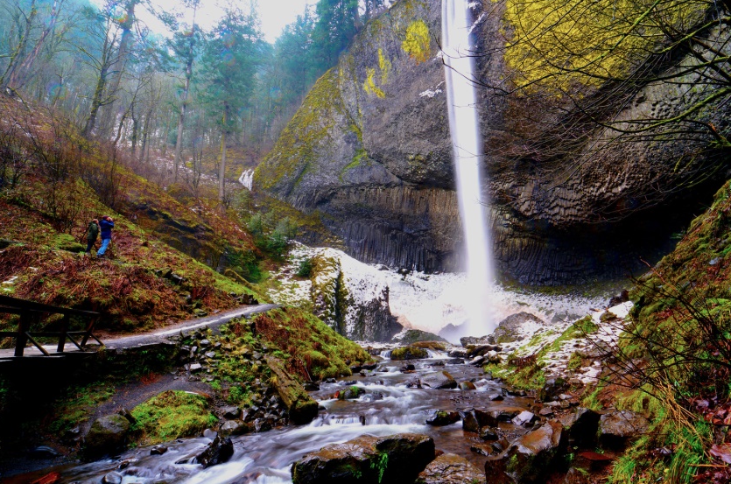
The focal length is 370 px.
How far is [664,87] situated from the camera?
12038 millimetres

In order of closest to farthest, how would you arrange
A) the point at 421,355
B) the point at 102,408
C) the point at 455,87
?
the point at 102,408, the point at 421,355, the point at 455,87

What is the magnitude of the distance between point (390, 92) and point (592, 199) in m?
13.7

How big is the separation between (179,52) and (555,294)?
26848 mm

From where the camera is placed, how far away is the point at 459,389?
770 centimetres

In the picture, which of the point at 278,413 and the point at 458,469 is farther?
the point at 278,413

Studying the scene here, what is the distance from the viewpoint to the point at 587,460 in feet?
9.81

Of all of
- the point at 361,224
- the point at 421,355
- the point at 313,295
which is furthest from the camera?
the point at 361,224

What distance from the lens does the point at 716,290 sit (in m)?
4.04

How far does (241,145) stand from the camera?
123ft

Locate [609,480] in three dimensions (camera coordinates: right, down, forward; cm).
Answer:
(172, 168, 256)

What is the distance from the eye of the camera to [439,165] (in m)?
21.0

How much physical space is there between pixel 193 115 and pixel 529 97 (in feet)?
119

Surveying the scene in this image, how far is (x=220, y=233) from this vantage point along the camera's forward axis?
18542 millimetres

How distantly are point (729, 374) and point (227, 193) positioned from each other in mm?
28560

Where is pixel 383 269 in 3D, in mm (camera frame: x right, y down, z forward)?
(1222, 1797, 24077)

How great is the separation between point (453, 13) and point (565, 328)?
19.3 metres

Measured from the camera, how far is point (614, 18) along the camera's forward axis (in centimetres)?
500

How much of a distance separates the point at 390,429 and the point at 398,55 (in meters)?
23.7

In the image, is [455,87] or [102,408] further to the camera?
[455,87]

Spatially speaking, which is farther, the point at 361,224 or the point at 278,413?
the point at 361,224

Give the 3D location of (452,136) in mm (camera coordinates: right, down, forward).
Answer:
(4625, -5615, 19744)

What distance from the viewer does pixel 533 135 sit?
4959 mm
